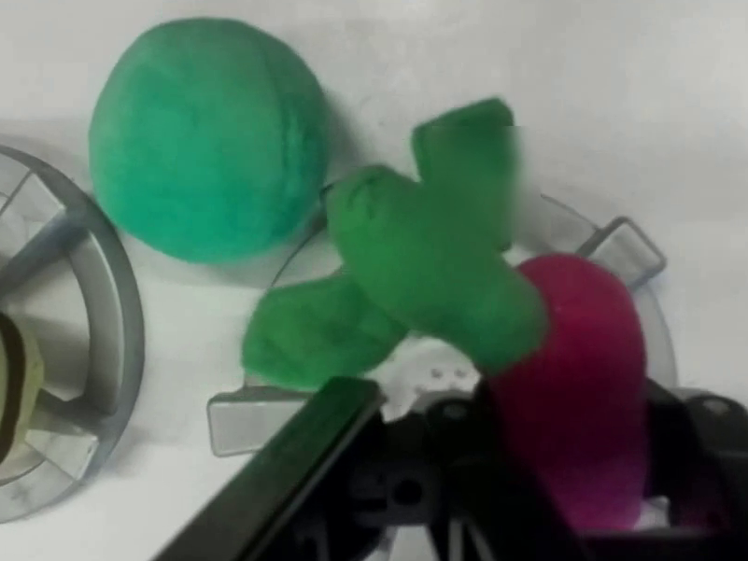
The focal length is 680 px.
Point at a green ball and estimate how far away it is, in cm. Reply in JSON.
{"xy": [209, 120], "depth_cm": 18.5}
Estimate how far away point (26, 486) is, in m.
0.252
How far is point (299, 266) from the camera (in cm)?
23.8
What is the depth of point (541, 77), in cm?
22.4
